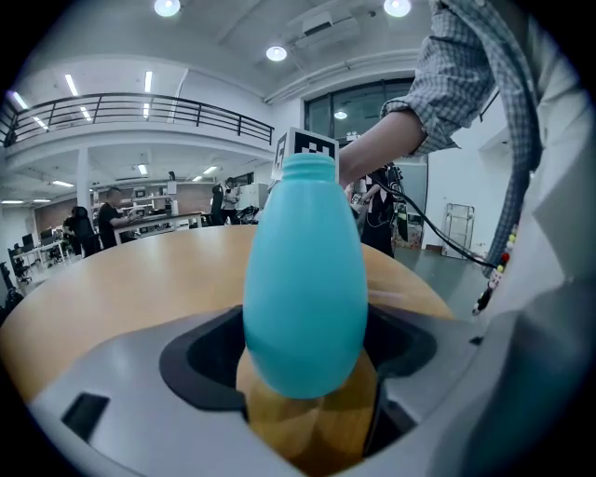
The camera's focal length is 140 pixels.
(1) What distance is pixel (298, 214) from the camera at? Give it in centimeters. A rough figure will do. Digits only.
Solution: 7
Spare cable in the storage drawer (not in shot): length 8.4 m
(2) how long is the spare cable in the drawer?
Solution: The spare cable is 8.4 m long.
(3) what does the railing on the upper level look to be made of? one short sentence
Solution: The railing looks like it's made of dark metal.
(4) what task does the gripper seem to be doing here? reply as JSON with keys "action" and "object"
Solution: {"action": "grasping", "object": "turquoise bottle"}
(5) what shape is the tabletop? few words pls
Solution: round, with a curved edge
(6) Need depth of the turquoise bottle @ (305, 280) from the camera. Give it in centimeters. A rough figure will do. Digits only.
Solution: 7
